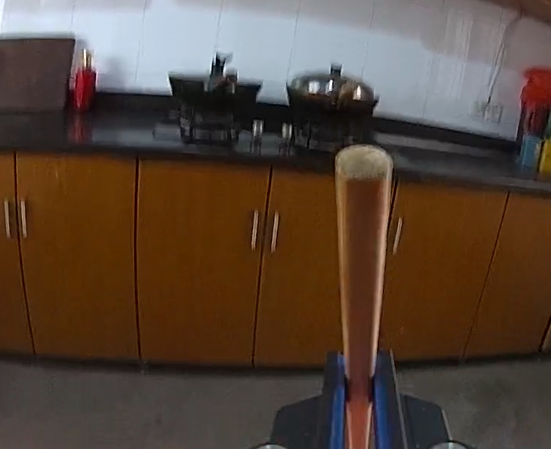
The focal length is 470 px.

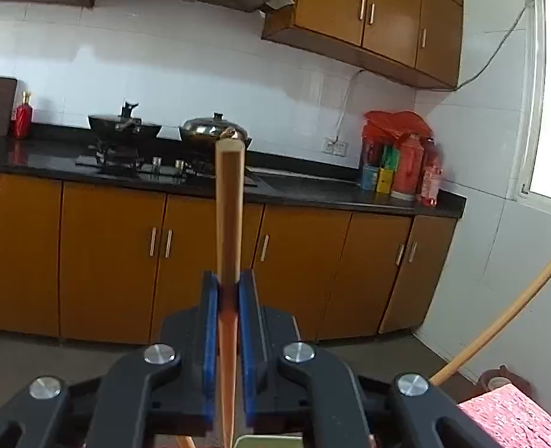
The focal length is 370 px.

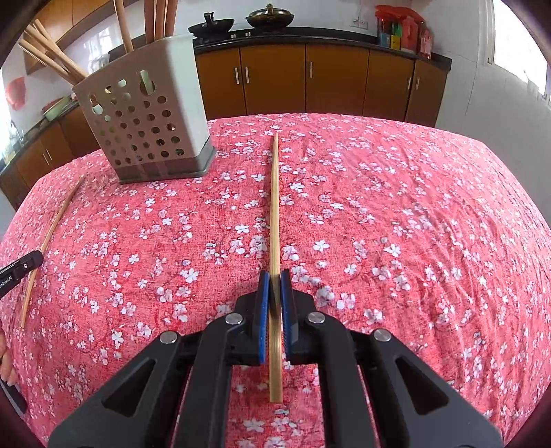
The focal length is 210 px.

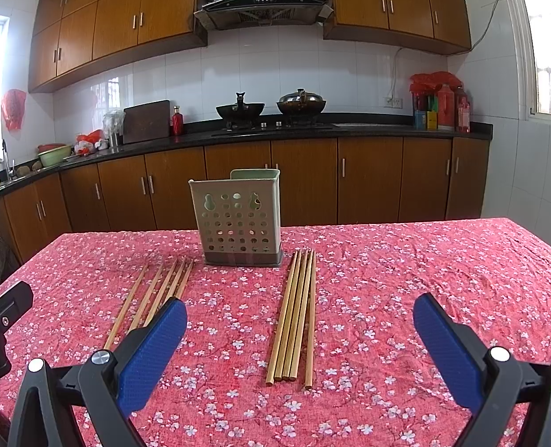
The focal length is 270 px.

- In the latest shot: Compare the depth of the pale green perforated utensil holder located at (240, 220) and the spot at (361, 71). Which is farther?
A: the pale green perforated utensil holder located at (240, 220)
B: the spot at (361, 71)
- B
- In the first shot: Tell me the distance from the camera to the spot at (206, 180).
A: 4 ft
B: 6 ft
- A
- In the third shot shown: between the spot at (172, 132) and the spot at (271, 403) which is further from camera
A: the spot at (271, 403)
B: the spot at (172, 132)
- B
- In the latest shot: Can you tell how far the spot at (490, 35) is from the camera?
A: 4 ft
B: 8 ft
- A
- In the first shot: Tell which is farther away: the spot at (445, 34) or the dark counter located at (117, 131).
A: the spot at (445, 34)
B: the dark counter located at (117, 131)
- A
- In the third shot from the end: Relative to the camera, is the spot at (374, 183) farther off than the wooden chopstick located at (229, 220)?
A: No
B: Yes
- B
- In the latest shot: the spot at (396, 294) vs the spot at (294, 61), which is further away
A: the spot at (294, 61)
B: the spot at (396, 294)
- A
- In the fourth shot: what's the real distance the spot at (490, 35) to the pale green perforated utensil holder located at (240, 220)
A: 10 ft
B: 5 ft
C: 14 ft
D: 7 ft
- D
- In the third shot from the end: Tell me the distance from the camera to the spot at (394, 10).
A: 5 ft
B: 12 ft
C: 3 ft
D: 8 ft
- A
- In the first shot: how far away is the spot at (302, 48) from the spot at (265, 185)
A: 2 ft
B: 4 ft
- A
